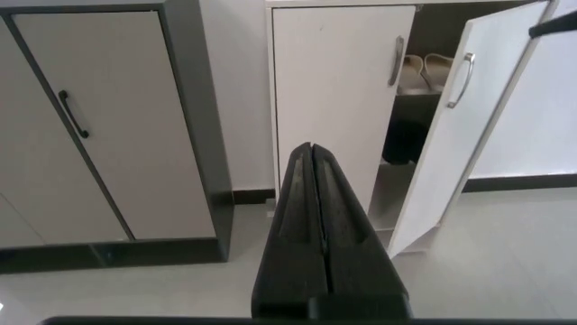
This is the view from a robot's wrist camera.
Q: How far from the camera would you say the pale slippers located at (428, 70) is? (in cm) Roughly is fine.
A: 72
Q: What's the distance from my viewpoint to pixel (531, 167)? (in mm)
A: 1126
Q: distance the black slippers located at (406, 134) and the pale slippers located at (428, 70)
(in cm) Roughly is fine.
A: 19
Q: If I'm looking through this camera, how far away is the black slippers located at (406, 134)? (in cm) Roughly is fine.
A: 84
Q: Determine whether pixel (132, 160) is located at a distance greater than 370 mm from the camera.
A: yep
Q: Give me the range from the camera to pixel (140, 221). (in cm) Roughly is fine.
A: 79
